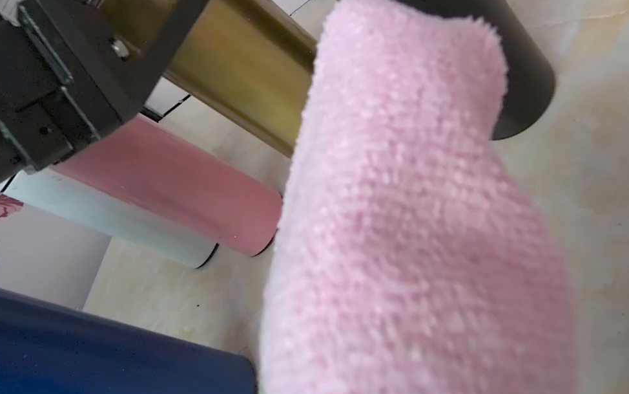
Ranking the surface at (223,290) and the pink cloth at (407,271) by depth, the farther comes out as the surface at (223,290).
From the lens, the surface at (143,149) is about 34 centimeters away.
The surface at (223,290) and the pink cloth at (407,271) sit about 42 centimeters from each other.
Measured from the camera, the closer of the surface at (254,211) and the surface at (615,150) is the surface at (615,150).
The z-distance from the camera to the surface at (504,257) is 6 centimeters.
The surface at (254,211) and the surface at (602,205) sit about 28 centimeters from each other.
